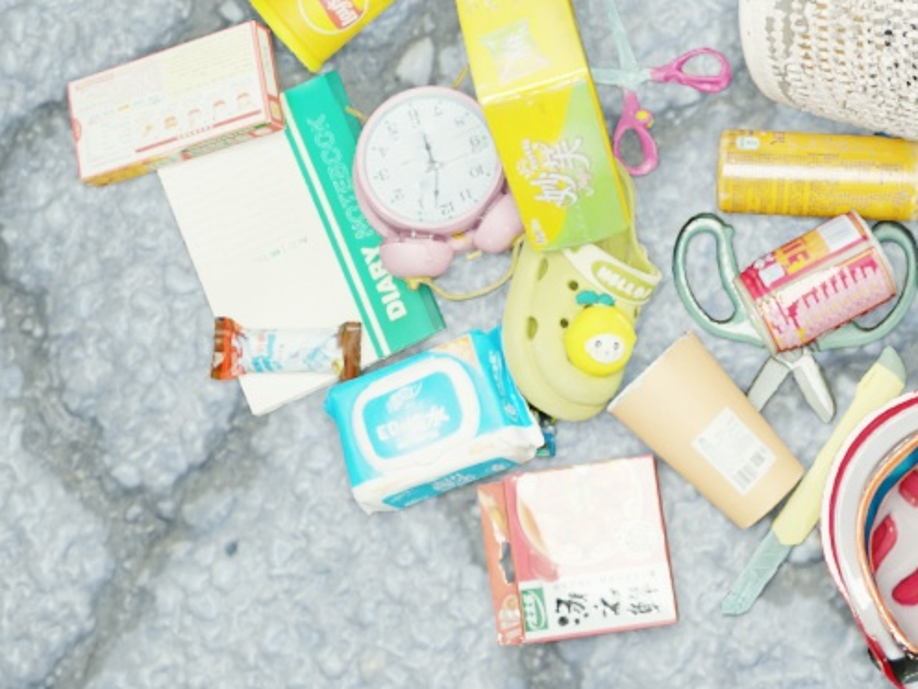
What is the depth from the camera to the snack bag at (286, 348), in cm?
117.7
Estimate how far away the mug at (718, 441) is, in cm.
113.4
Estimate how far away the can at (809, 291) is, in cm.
112.4
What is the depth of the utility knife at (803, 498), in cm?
114.6
